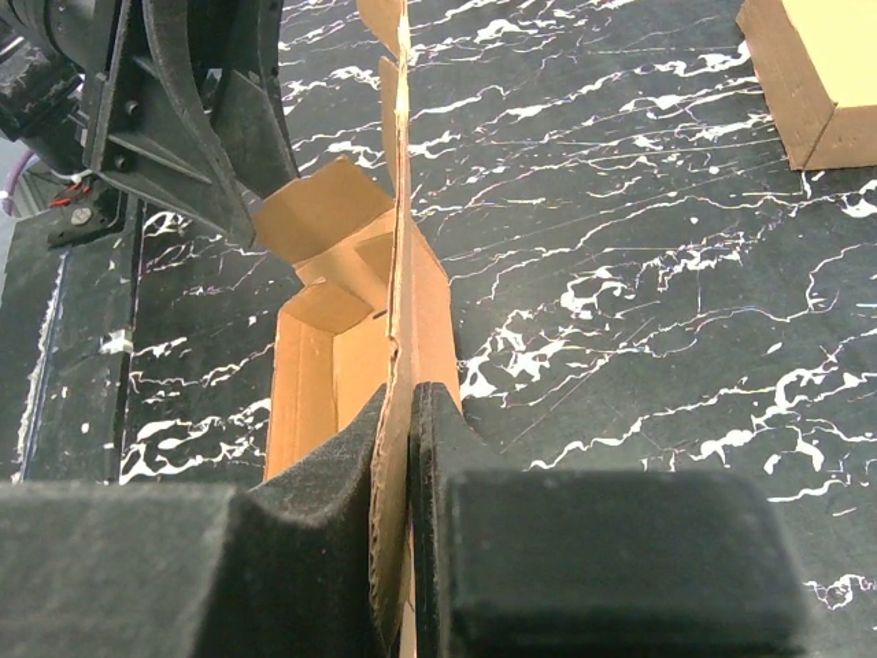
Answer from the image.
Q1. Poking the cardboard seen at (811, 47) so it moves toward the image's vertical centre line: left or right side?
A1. right

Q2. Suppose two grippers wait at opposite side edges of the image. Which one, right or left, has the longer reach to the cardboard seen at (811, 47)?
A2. left

